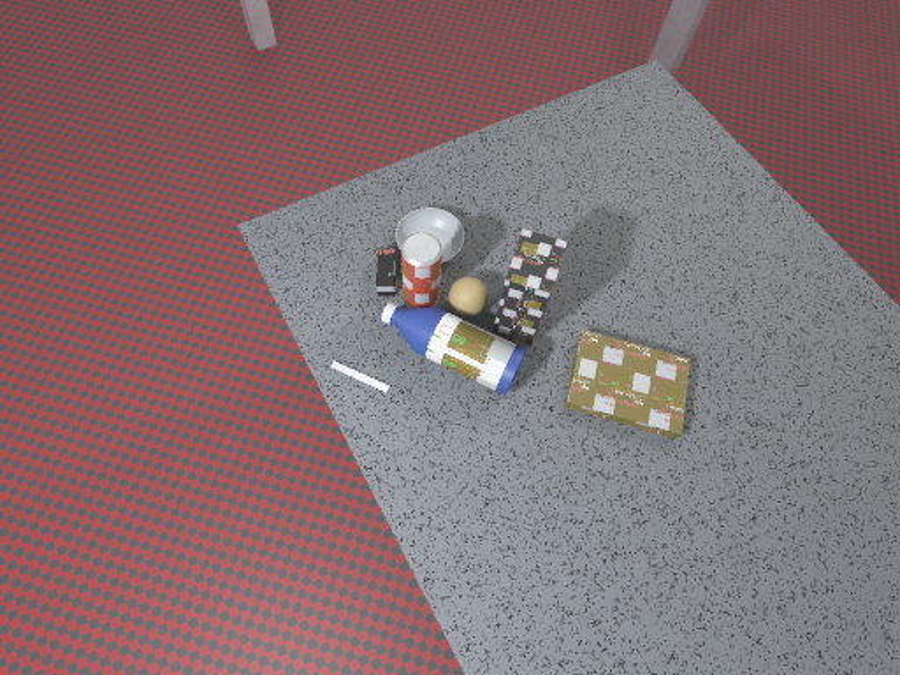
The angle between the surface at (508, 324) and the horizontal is 90 degrees.
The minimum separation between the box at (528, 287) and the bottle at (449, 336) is 0.018 meters.
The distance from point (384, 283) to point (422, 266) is 0.120 meters.
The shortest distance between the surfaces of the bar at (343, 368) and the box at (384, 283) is 0.120 meters.
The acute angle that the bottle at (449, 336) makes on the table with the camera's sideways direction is 27 degrees.
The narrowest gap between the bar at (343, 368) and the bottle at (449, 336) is 0.058 meters.
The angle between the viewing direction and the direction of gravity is 26 degrees.
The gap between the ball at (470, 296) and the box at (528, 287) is 0.020 meters.
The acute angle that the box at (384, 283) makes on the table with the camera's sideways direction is 87 degrees.
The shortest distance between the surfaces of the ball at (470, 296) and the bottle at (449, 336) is 0.017 meters.
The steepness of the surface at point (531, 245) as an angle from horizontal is 0 degrees.
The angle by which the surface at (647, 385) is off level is 0 degrees.
